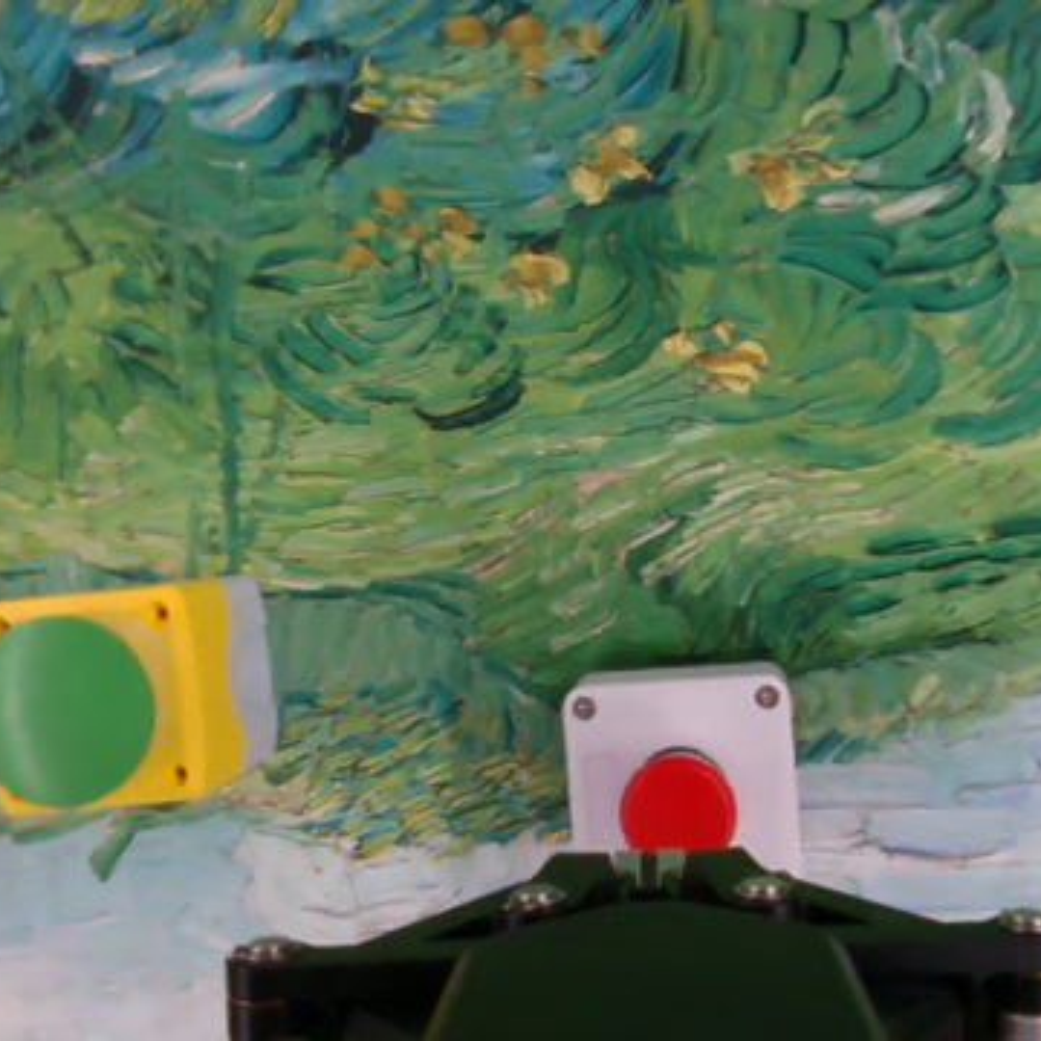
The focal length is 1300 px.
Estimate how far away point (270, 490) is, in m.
0.489
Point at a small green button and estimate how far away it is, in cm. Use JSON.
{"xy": [59, 692], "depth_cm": 41.0}
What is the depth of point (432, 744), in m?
0.489
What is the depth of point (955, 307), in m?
0.468
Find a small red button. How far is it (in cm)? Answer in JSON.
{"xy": [678, 796], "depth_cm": 38.5}
